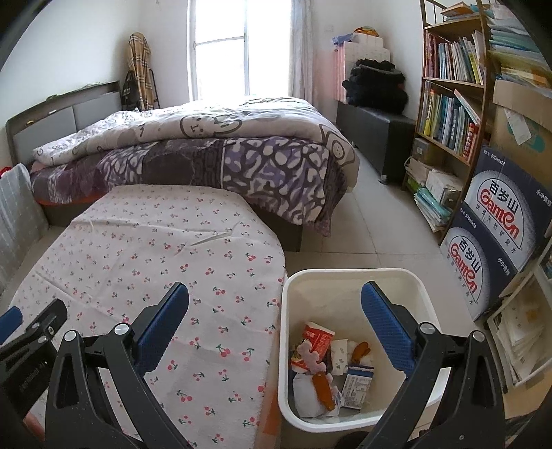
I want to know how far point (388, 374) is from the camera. Approximately 28.8 cm
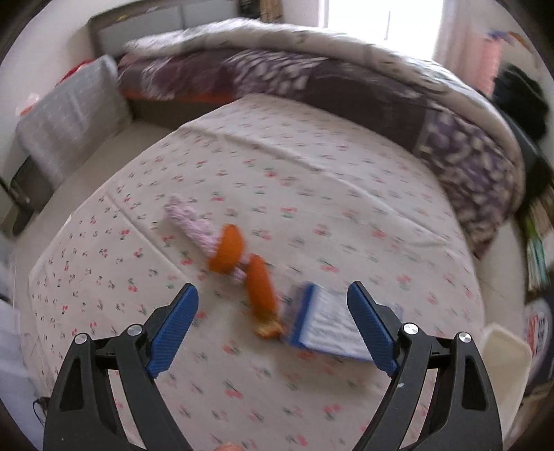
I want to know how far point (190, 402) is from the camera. Approximately 13.4 cm
